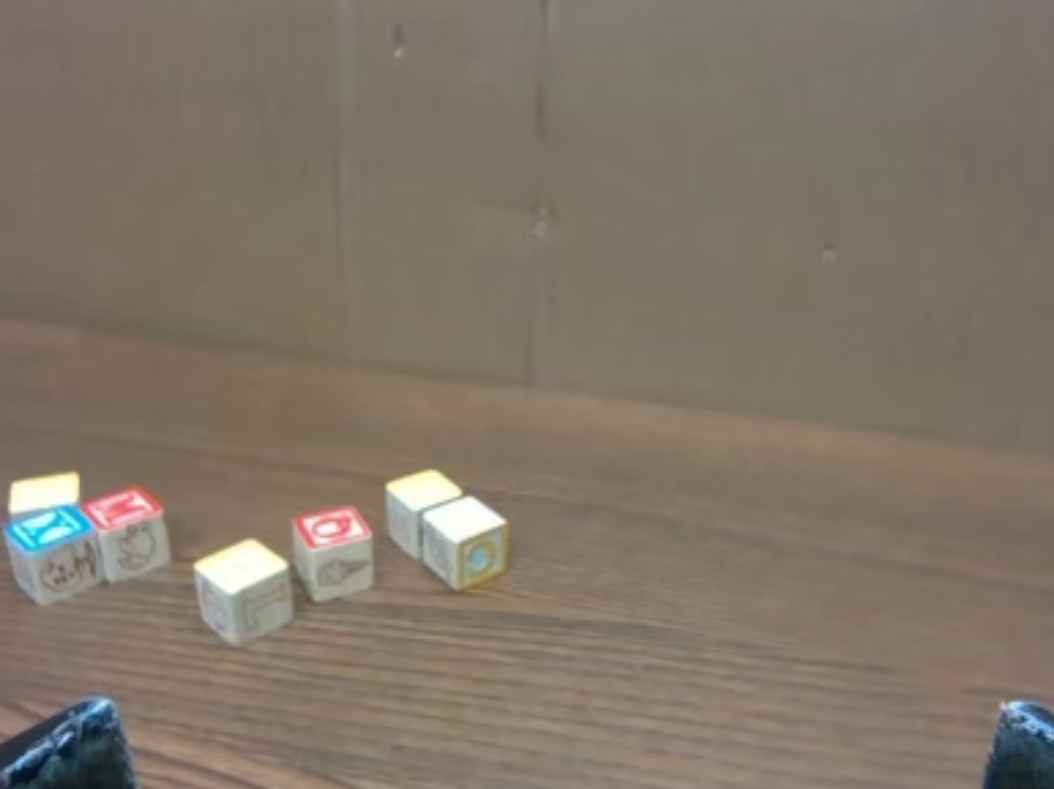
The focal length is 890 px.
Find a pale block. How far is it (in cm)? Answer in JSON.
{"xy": [241, 574], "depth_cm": 38.2}
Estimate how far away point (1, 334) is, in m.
0.714
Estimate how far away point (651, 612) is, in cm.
41.8
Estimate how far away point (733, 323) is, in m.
0.608
